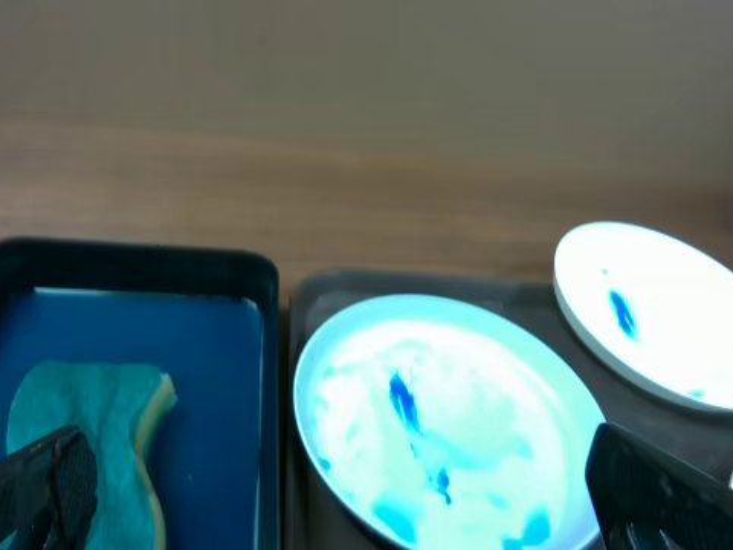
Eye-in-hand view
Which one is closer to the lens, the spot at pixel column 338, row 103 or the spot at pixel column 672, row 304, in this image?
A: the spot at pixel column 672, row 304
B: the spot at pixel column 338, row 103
A: the spot at pixel column 672, row 304
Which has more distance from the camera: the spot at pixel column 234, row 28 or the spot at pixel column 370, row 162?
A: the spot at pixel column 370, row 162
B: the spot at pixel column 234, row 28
A: the spot at pixel column 370, row 162
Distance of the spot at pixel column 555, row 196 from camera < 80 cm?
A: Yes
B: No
A: Yes
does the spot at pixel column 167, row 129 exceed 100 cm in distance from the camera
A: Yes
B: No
B: No
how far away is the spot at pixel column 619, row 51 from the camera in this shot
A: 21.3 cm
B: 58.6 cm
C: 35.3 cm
B: 58.6 cm
